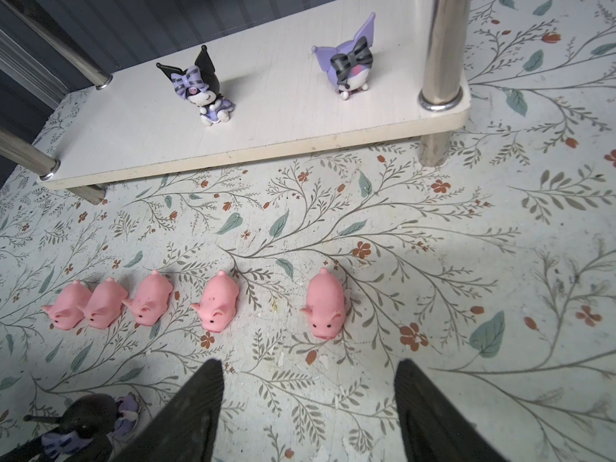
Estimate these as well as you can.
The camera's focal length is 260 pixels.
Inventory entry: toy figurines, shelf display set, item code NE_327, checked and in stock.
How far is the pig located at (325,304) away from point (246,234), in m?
0.124

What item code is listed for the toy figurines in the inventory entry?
NE_327

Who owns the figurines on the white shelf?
Can't tell from the photo.

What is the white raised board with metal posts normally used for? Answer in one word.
Storage

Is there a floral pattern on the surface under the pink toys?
Yes, the surface has a pattern of flowers and leaves.

